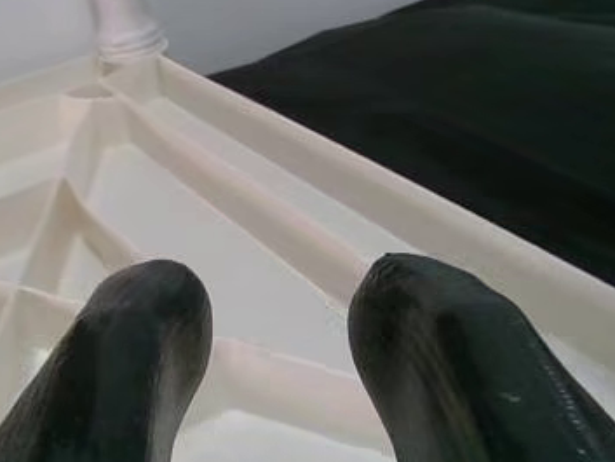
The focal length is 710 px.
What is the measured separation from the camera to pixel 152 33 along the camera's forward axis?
1.605 ft

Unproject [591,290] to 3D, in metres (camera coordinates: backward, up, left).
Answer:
(-0.249, -0.020, -0.094)

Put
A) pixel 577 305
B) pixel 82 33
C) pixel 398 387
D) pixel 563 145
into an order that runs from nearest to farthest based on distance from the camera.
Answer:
pixel 398 387 → pixel 577 305 → pixel 563 145 → pixel 82 33

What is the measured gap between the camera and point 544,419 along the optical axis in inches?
2.52

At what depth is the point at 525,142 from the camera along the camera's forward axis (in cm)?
39.3

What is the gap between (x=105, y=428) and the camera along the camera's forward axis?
0.061 metres

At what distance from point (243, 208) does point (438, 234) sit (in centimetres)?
9.2

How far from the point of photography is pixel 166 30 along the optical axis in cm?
52.3

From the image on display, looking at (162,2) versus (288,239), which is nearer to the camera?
(288,239)

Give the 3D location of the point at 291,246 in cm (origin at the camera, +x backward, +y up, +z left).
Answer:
(-30.5, -0.7, 0.7)

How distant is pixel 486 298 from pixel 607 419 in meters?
0.018

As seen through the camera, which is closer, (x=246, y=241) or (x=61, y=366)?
(x=61, y=366)

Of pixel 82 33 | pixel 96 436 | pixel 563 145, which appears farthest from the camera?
pixel 82 33

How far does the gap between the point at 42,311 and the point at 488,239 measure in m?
0.174

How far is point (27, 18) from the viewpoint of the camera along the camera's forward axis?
48.3cm

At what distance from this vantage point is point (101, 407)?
62 mm

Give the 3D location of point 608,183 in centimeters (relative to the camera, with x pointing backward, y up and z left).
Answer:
(-35.2, 2.2, -14.0)

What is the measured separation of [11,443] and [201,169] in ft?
1.005

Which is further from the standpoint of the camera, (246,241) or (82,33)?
(82,33)

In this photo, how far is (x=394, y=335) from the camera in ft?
0.284

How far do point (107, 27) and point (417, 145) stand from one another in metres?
0.232

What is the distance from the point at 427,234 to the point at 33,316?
0.161 m

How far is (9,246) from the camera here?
0.315 meters
